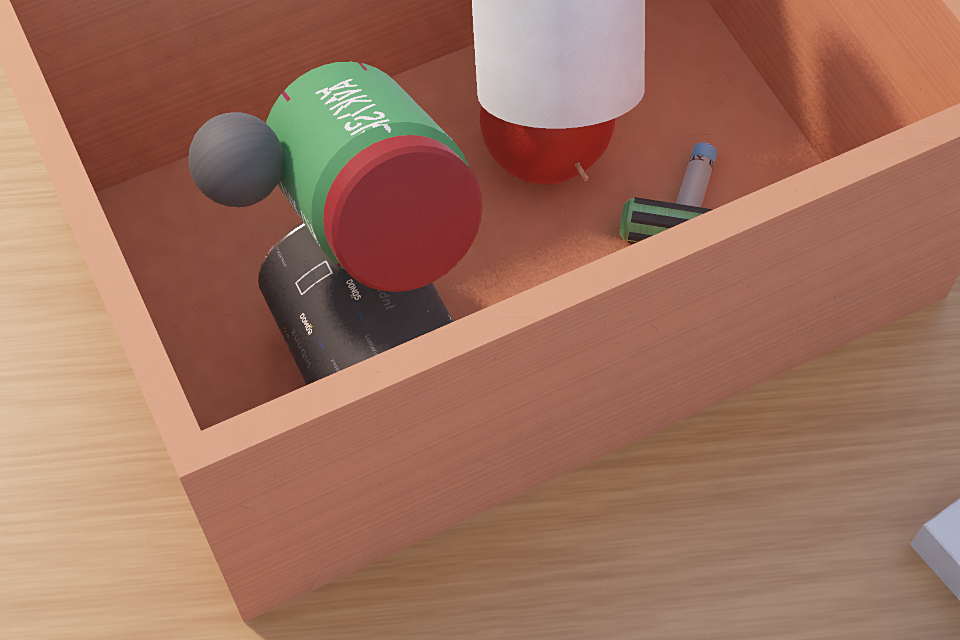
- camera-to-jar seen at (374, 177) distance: 24.2in
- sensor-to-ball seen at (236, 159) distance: 25.1in
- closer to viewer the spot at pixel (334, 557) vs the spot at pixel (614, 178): The spot at pixel (334, 557)
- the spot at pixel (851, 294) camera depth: 28.2in
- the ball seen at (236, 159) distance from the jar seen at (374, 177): 2.5in
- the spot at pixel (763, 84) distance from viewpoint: 33.2in
